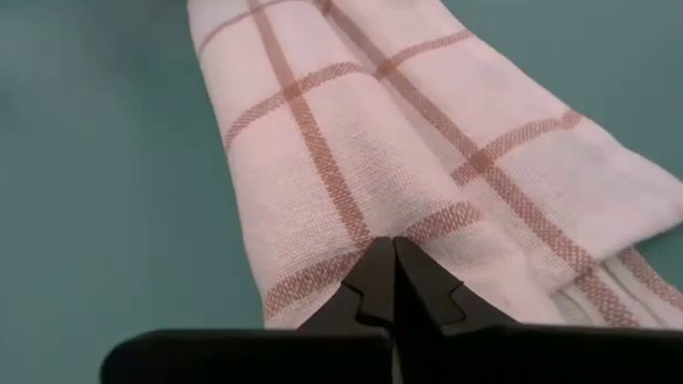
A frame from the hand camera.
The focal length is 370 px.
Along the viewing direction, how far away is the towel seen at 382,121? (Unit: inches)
4.9 inches

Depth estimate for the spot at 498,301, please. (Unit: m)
0.095 meters

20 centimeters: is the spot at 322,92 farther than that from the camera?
no

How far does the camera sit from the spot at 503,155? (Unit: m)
0.127 meters

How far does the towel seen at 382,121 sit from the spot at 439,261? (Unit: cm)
5.1 centimeters

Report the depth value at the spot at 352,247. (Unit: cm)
10.9 centimeters

